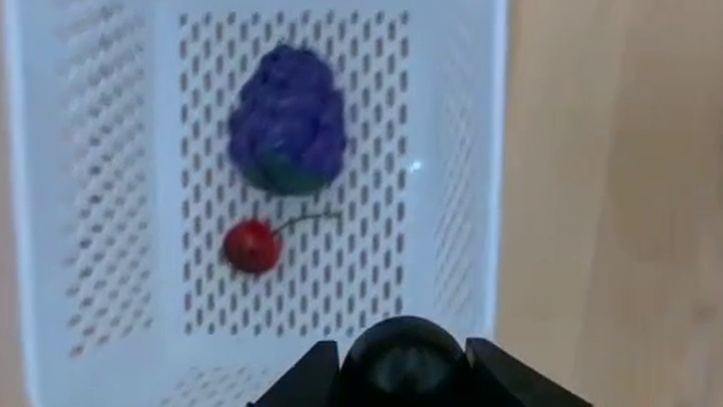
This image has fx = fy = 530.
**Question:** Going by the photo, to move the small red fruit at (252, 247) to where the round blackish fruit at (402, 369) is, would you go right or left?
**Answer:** right

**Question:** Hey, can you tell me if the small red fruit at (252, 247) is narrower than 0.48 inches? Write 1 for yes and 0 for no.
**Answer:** 0

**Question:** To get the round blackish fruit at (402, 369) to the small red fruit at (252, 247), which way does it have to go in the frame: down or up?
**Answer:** up

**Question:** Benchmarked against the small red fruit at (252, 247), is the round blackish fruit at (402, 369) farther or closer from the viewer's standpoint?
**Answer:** closer

